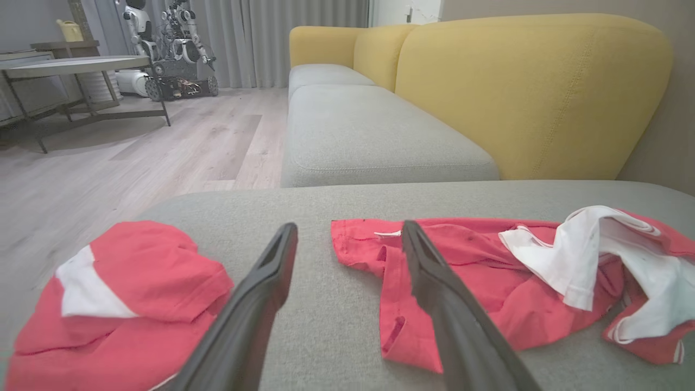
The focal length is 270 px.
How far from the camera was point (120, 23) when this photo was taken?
2779 mm

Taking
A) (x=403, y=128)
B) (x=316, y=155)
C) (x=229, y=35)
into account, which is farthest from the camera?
(x=229, y=35)

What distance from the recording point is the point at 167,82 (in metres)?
2.585

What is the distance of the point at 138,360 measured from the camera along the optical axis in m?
0.176

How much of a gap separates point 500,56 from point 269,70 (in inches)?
127.93

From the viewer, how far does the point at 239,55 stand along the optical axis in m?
3.183

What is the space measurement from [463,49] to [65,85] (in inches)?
108.44

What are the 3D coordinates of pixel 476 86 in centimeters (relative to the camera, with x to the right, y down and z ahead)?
(40.7, -38.3, 82.6)

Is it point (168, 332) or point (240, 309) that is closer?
point (240, 309)

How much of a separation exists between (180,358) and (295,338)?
0.275 ft

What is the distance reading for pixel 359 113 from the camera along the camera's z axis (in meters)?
0.883

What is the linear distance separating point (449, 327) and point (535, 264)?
23.7 cm

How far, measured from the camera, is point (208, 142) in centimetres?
164.9

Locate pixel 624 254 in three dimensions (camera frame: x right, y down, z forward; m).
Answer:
(0.236, 0.041, 0.214)

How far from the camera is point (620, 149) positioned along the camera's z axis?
0.629m

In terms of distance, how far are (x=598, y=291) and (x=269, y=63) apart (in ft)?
12.438

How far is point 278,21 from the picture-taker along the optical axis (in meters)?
3.079

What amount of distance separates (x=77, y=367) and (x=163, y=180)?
4.159 ft

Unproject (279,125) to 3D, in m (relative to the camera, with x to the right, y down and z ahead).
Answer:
(-0.514, -0.626, 2.020)

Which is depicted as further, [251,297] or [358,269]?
[358,269]

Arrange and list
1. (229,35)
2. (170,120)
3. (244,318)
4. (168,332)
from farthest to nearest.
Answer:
(229,35) > (170,120) > (168,332) > (244,318)

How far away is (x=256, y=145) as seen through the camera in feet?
5.409

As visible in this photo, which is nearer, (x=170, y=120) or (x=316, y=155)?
(x=316, y=155)
